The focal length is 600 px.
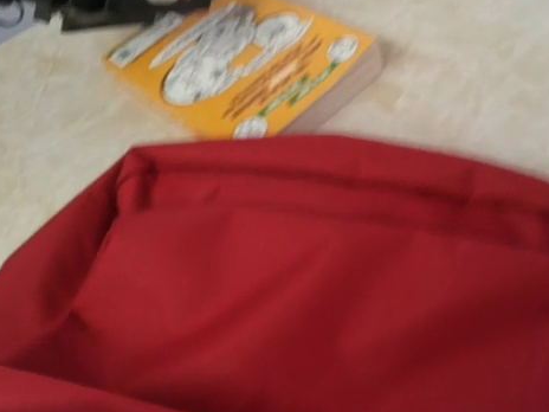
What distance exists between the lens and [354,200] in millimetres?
326

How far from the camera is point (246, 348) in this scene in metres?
0.30

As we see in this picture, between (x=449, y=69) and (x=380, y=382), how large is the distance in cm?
24.7

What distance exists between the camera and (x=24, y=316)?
12.30 inches

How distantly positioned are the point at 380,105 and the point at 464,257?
0.512ft

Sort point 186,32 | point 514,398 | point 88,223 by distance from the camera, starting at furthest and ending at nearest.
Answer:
1. point 186,32
2. point 88,223
3. point 514,398

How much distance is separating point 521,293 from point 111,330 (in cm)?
21.2

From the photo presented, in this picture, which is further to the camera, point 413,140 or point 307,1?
point 307,1

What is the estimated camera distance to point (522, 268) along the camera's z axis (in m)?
0.28

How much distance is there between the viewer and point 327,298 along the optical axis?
302 millimetres

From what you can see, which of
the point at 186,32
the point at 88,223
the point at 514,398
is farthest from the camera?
the point at 186,32

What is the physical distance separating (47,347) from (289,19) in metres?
0.30

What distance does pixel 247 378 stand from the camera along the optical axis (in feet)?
0.96

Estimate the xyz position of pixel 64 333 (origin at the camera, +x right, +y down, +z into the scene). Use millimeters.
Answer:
(-112, 67, 311)

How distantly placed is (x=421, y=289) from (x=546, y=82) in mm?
202

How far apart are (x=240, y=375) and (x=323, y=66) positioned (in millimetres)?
225

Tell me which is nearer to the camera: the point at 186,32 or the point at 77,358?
the point at 77,358

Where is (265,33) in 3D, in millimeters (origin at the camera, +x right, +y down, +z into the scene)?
(-7, -132, 455)

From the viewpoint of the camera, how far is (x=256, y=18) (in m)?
0.47

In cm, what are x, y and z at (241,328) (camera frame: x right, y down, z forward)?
(-1.7, 6.2, 30.4)

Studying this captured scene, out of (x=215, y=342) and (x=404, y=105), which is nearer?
(x=215, y=342)

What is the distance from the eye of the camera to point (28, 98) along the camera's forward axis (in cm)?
52.4

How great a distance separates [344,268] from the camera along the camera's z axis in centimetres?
30.6
